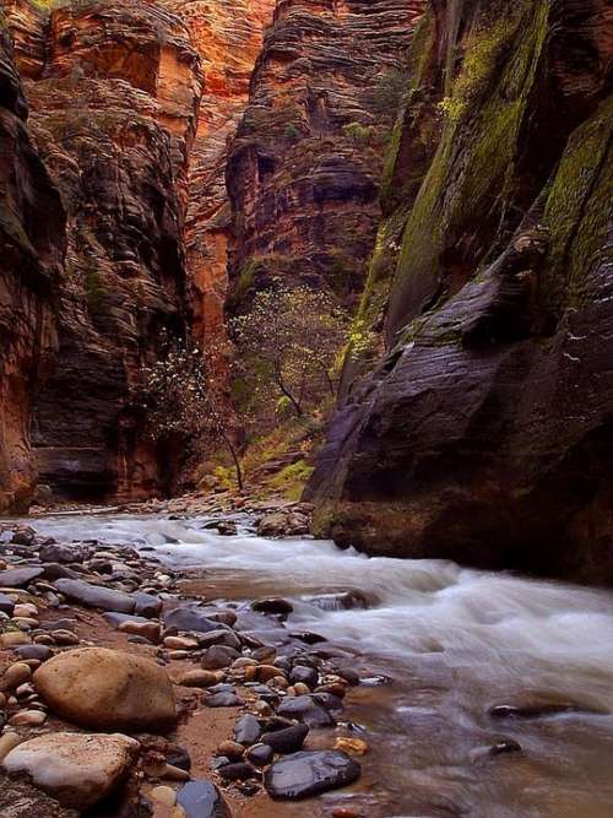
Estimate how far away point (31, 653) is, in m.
3.232
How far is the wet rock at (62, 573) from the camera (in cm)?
527.0
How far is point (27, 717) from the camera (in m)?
2.514
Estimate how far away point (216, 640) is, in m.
4.270
